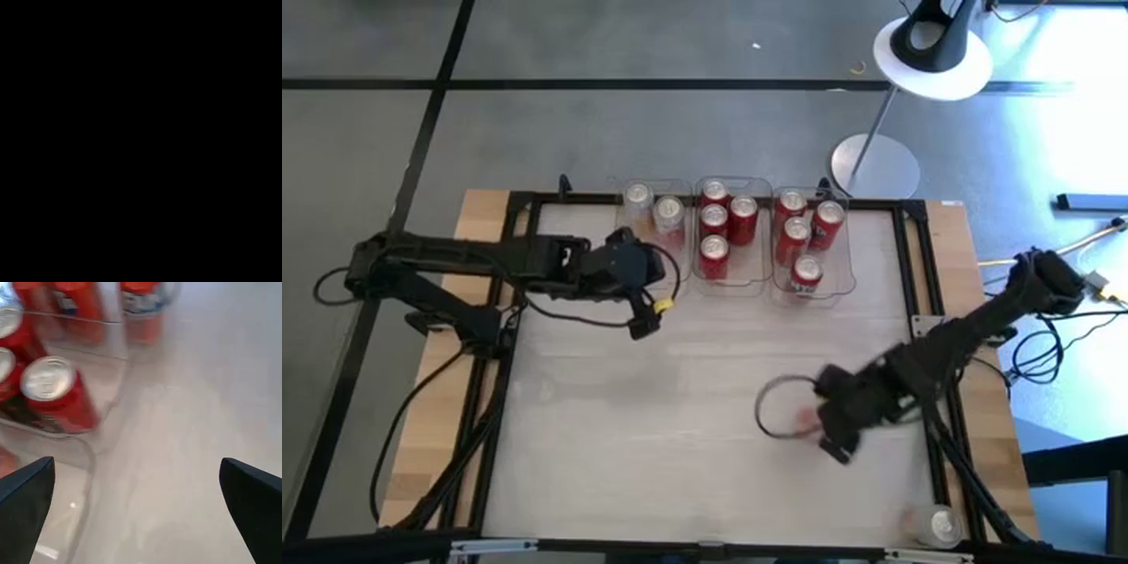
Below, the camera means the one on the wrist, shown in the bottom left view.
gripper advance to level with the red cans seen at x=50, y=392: 150 mm
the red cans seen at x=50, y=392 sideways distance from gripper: left 66 mm
